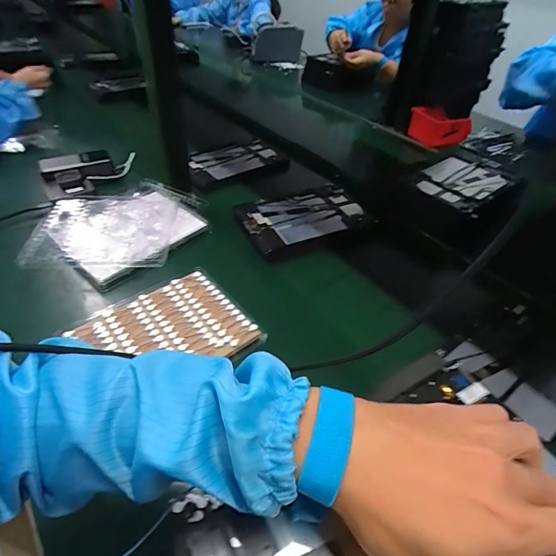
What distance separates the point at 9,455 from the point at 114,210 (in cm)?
51.9

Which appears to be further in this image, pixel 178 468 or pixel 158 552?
pixel 158 552

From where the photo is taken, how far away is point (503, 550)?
158 millimetres

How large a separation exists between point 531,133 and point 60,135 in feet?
4.356

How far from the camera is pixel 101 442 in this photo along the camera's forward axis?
200 mm

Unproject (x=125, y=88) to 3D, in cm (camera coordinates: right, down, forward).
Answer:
(-50.6, -62.7, 121.3)

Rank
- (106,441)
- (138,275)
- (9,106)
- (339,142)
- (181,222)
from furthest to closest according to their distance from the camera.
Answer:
(339,142) > (9,106) > (181,222) > (138,275) > (106,441)

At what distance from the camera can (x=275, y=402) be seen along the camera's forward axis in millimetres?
189

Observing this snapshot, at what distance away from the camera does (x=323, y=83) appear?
146.0cm

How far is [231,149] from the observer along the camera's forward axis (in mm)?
918

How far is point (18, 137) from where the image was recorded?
3.016 feet

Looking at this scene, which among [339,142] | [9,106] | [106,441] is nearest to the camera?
[106,441]

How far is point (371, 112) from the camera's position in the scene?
1495 millimetres

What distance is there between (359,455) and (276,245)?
1.568 feet

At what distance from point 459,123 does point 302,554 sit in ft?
3.554

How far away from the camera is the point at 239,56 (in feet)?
5.933

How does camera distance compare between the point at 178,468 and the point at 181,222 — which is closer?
the point at 178,468

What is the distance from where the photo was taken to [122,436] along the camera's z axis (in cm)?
20.5

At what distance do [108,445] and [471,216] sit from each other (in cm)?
65.7

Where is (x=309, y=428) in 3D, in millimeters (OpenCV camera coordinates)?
(16, 75, 184)

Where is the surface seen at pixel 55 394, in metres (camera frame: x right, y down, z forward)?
(-0.131, 0.069, 0.216)

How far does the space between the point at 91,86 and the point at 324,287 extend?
1082 mm
